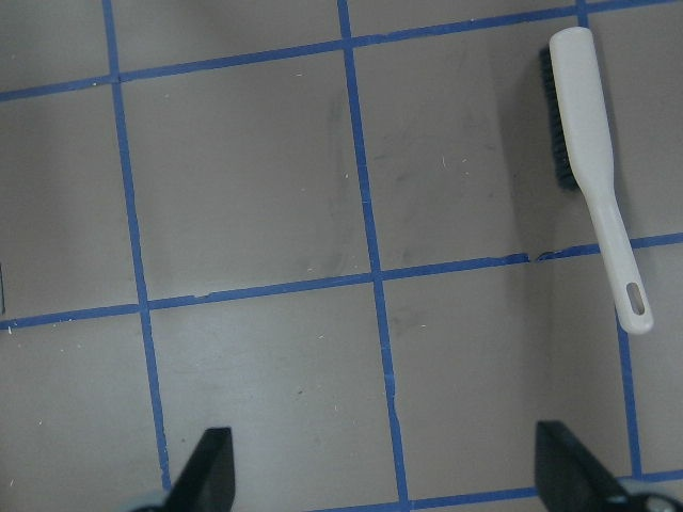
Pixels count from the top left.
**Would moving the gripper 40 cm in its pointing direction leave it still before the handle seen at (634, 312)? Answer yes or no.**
no

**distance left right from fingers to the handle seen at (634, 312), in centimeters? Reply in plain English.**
22.7 cm to the right, approximately.

